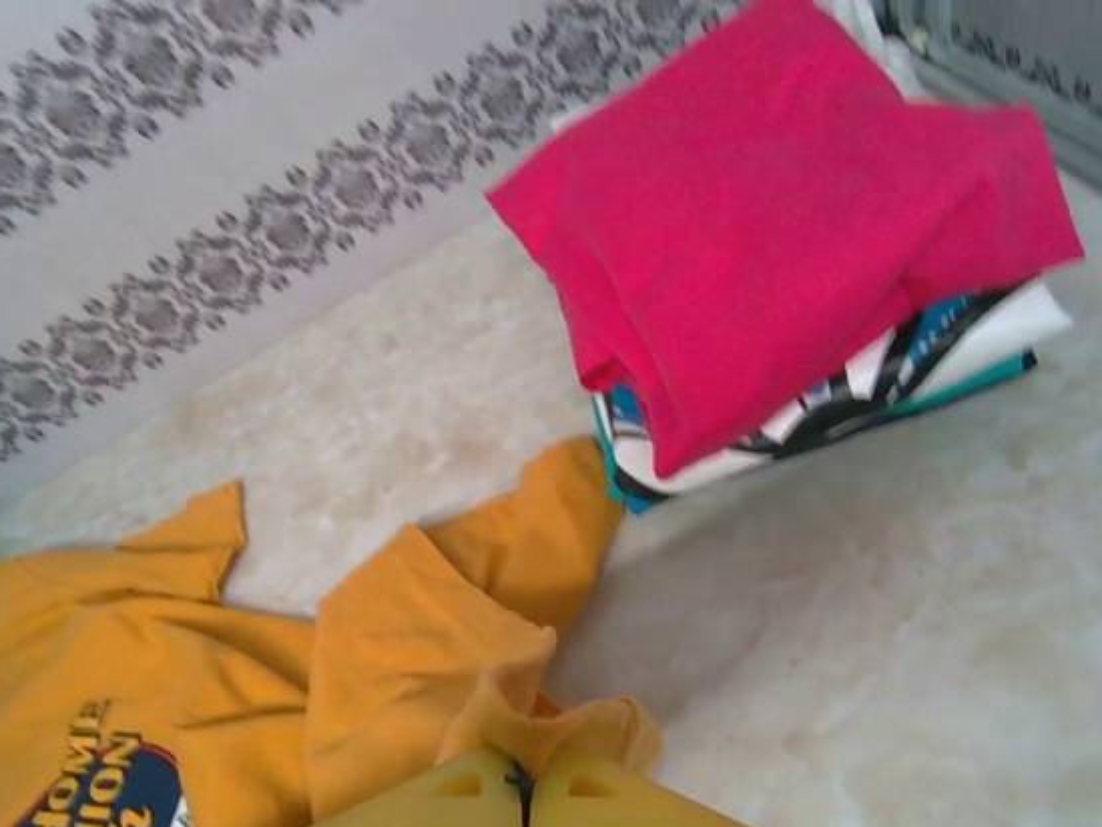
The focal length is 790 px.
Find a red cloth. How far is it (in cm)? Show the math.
Pixel: (739, 221)
Edges: (567, 316), (955, 109)
Apparent span = √((955 − 567)² + (316 − 109)²) = 440 px
True span ≈ 16.8 cm
Distance from the camera = focal length × true span / apparent span = 790 × 16.8 / 440 = 30.2 cm
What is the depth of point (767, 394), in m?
0.283
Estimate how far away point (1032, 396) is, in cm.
33.1
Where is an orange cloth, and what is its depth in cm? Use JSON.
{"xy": [111, 733], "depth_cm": 45.5}
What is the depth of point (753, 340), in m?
0.279
